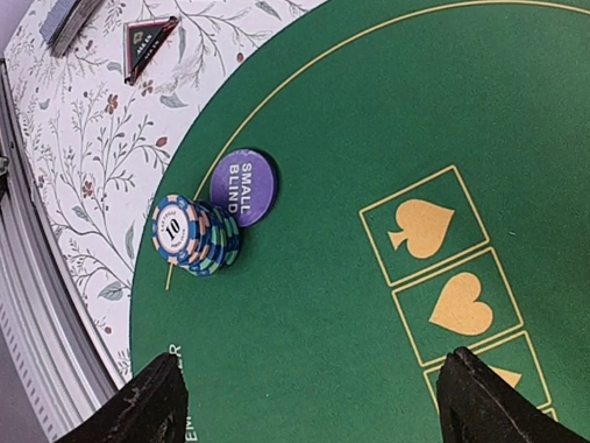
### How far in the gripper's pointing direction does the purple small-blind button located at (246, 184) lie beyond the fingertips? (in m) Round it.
Around 0.15 metres

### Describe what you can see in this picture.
A green poker mat with card-suit symbols in boxes lies on a white cloth with a floral pattern. Poker chips and a round purple button sit near the mat's edge, and a dark triangular item lies on the cloth. Two dark gripper fingers reach in from the bottom of the view.

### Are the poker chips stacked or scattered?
Stacked in a pile

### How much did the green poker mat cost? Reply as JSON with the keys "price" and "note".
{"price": null, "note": "The photo doesn't show what the mat cost, so I can't tell."}

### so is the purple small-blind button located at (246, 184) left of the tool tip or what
Yes

